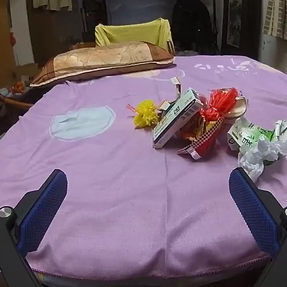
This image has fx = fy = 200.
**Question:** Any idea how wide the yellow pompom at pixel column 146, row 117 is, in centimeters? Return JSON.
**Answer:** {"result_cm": 4.3}

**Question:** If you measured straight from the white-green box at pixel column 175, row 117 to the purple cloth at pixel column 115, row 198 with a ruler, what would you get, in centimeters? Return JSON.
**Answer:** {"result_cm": 15.1}

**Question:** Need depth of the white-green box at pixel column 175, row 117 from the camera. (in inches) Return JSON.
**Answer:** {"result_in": 12.1}

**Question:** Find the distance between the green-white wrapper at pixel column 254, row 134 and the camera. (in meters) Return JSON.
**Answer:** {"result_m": 0.274}

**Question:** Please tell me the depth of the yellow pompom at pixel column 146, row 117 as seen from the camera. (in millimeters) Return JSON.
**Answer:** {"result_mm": 378}

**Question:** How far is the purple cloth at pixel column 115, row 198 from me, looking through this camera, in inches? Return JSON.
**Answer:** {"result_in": 9.2}

